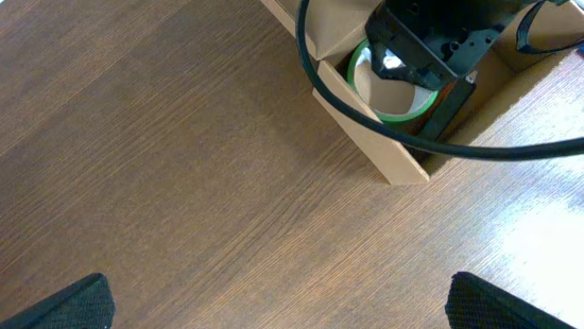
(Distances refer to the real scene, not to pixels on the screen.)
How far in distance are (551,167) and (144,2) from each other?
0.494 meters

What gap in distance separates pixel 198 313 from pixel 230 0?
1.160 feet

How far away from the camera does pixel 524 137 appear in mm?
382

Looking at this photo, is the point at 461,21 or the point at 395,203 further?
the point at 395,203

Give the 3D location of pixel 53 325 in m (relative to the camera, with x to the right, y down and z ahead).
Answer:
(-0.050, 0.034, 0.070)

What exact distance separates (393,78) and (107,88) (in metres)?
0.312

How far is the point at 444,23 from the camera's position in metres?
0.208

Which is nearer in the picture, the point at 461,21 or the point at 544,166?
the point at 461,21

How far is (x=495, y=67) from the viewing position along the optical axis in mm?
385

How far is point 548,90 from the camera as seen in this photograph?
0.385m

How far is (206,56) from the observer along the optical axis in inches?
15.40

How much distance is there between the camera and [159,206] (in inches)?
14.89

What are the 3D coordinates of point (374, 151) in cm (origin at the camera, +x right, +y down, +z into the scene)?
(8.1, -1.3, 34.3)

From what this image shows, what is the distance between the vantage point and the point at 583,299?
368 mm

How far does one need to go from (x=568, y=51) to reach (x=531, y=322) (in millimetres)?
319

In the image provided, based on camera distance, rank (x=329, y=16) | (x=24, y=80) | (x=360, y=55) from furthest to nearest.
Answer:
(x=24, y=80), (x=360, y=55), (x=329, y=16)

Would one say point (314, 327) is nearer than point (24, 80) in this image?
Yes

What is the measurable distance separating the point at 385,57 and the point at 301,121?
135 millimetres

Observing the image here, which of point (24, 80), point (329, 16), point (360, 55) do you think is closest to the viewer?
point (329, 16)

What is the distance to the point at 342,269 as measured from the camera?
0.372 metres

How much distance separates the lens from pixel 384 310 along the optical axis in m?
0.368

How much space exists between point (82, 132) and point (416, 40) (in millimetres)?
362

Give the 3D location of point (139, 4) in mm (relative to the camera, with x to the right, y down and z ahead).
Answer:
(-178, -186, 397)
